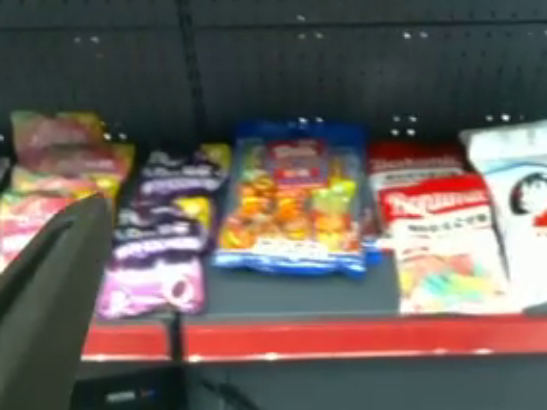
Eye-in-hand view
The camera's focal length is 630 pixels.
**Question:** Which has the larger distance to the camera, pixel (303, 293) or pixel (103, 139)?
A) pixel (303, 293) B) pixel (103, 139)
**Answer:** B

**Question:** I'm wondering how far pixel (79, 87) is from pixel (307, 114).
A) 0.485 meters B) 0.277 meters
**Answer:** B

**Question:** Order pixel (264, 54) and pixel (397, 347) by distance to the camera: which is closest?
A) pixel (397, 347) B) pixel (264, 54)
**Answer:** A

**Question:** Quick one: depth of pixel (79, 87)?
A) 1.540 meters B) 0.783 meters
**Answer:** B

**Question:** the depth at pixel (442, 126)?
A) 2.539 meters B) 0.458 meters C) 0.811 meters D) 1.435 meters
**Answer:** C

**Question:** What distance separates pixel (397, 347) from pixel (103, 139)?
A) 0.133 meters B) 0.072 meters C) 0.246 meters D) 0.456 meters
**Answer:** D

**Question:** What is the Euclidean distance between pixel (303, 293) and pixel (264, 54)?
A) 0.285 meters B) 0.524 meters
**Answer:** A

